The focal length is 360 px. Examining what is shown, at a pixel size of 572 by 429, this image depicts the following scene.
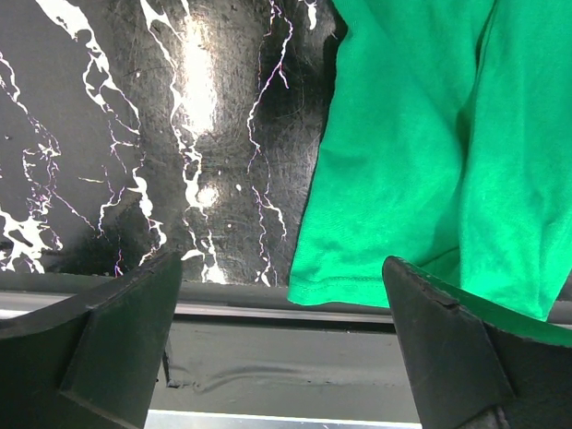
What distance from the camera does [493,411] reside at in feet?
0.235

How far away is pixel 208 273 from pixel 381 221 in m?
0.130

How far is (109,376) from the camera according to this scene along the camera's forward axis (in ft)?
0.290

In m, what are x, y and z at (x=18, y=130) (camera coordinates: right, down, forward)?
(-0.162, -0.051, 0.217)

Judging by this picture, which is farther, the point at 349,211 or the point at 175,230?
the point at 175,230

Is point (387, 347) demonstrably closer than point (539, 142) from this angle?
No

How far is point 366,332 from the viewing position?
29.2 cm

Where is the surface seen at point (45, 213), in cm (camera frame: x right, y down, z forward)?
(-16.5, -0.1, 24.5)

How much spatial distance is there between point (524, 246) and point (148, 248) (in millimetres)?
253

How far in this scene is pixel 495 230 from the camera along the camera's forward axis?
22.2 centimetres

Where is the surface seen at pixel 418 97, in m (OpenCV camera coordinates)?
(0.064, -0.057, 0.175)

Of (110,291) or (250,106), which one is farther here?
(250,106)

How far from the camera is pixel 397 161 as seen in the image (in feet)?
0.654

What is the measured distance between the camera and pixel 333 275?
10.04 inches

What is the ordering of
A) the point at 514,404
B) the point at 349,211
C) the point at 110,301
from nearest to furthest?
the point at 514,404 → the point at 110,301 → the point at 349,211

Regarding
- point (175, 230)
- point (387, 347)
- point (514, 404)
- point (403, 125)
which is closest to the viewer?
point (514, 404)

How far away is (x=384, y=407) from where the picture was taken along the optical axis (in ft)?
1.099

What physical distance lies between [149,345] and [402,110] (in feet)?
0.490

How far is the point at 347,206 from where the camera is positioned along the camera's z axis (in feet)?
0.742

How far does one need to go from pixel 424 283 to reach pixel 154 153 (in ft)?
0.579

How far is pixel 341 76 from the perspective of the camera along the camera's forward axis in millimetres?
168

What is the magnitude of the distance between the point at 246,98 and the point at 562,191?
0.632 feet
